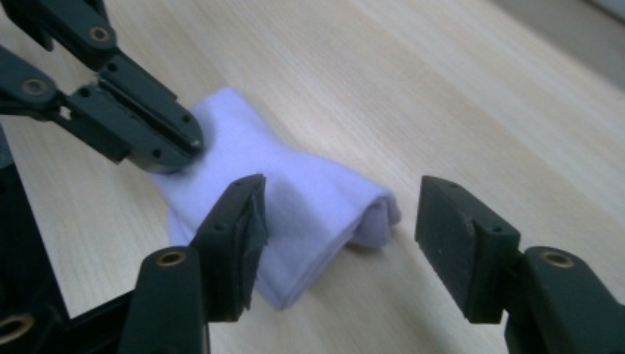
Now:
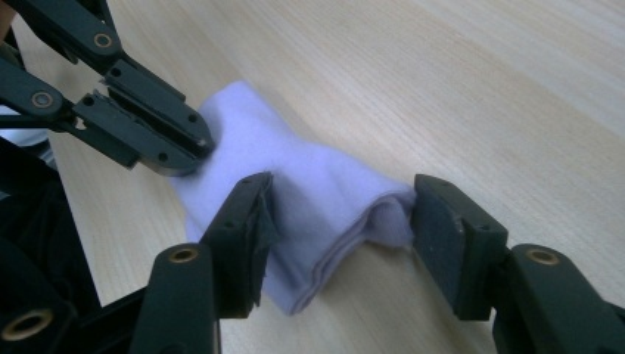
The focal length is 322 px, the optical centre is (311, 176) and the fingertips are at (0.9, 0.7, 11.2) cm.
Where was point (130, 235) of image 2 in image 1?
[101, 232]
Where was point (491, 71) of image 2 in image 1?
[453, 101]
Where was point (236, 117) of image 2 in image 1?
[229, 121]
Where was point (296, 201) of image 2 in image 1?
[287, 204]
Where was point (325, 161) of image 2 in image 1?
[317, 167]
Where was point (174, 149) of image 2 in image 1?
[168, 147]
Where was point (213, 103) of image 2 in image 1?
[204, 106]
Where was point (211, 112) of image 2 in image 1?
[203, 115]
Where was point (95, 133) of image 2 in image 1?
[84, 125]
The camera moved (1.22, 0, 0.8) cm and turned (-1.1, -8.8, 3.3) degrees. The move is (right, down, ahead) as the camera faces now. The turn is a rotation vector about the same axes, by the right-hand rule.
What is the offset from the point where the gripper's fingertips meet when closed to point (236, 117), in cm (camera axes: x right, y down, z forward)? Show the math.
Match in image 1: (229, 121)
Lens distortion: small
With the camera's turn undone = (229, 121) rotated by (1.1, 8.8, -3.3) degrees = (277, 119)
Parallax in x = 277 - 236 = 41 px
Pixels from centre = 277 - 311 = -34 px
Depth = (focal length * move right - pixels from centre * move ahead) / parallax = (322 * 1.22 - (-34) * 0.8) / 41 = (392.84 - (-27.2)) / 41 = 420.04 / 41 = 10.2 cm
Right of the camera = (x - centre x) * depth / focal length = (236 - 311) * 10.2 / 322 = -2.4 cm
Down from the camera = (y - centre y) * depth / focal length = (117 - 176) * 10.2 / 322 = -1.9 cm
Offset = (right, down, depth) - fingertips = (-2.4, -1.9, 10.2) - (0.9, 0.7, 11.2) = (-3.3, -2.6, -1.0) cm
Would closing now pinch that exact spot? no
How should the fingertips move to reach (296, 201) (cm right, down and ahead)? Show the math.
Match in image 1: (287, 204)
Lens distortion: small
With the camera's turn undone = (287, 204) rotated by (1.1, 8.8, -3.3) degrees = (338, 198)
Parallax in x = 338 - 296 = 42 px
Pixels from centre = 338 - 311 = 27 px
Depth = (focal length * move right - pixels from centre * move ahead) / parallax = (322 * 1.22 - 27 * 0.8) / 42 = (392.84 - 21.6) / 42 = 371.24 / 42 = 8.8 cm
Right of the camera = (x - centre x) * depth / focal length = (296 - 311) * 8.8 / 322 = -0.4 cm
Down from the camera = (y - centre y) * depth / focal length = (201 - 176) * 8.8 / 322 = 0.7 cm
Offset = (right, down, depth) - fingertips = (-0.4, 0.7, 8.8) - (0.9, 0.7, 11.2) = (-1.3, 0.0, -2.4) cm
Would closing now pinch that exact spot? yes
